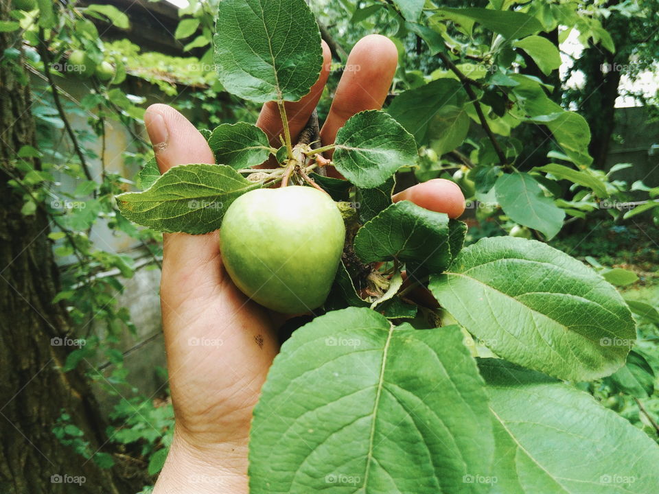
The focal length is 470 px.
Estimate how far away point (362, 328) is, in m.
0.158
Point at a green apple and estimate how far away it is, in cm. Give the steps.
Position in the image: (283, 247)
Edges: (266, 189), (302, 311)
Apparent size = sqrt((302 - 266)**2 + (311 - 189)**2) = 127 px
Physical size ~ 4.6 cm
Depth = focal length * physical size / apparent size = 470 * 4.6 / 127 = 17.0 cm
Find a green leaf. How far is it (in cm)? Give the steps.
Position in the image: (537, 307)
Edges: (450, 267), (629, 348)
Apparent size = sqrt((629 - 450)**2 + (348 - 267)**2) = 196 px
Physical size ~ 7.0 cm
Depth = focal length * physical size / apparent size = 470 * 7.0 / 196 = 16.8 cm
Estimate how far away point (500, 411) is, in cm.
16.3
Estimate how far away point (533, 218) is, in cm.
24.7
